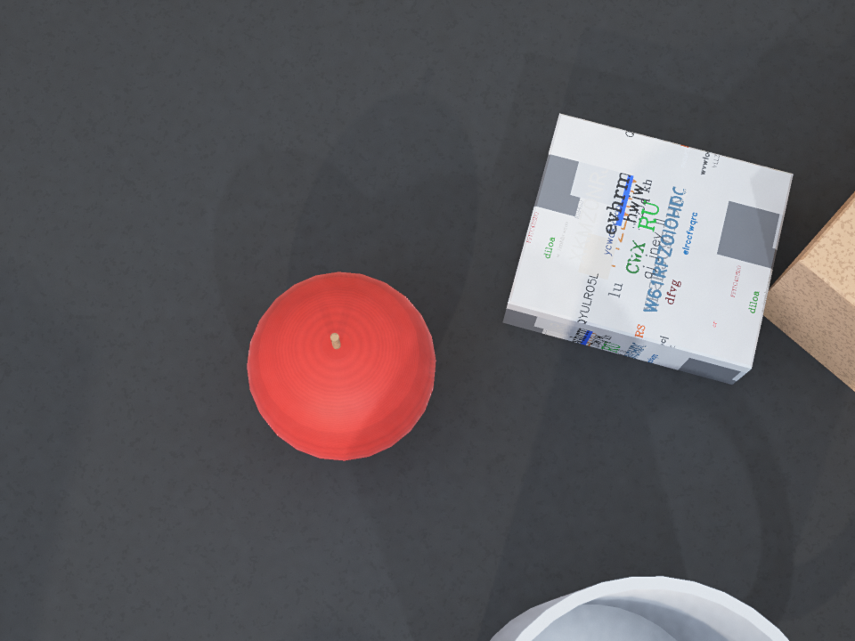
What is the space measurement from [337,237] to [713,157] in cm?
13.5

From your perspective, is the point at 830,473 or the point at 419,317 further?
the point at 830,473

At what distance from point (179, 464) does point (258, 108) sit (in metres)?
0.135

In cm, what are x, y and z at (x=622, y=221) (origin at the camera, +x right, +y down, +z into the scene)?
(6.6, -3.4, 41.4)

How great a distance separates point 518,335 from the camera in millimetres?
431

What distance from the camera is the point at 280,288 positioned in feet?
1.425

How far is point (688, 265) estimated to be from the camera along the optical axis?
0.410 meters

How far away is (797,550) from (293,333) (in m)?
0.186

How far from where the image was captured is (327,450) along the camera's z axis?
0.383 m

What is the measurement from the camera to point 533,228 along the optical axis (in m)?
0.413

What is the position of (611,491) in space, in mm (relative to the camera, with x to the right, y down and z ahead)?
(63, 59, 417)

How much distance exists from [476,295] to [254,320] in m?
0.079

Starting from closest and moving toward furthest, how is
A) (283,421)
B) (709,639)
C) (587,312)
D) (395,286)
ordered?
(709,639) → (283,421) → (587,312) → (395,286)

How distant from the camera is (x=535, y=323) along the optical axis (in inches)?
16.56

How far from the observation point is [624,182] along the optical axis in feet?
1.369

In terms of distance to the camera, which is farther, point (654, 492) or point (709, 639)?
point (654, 492)

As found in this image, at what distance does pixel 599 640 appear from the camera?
400 millimetres
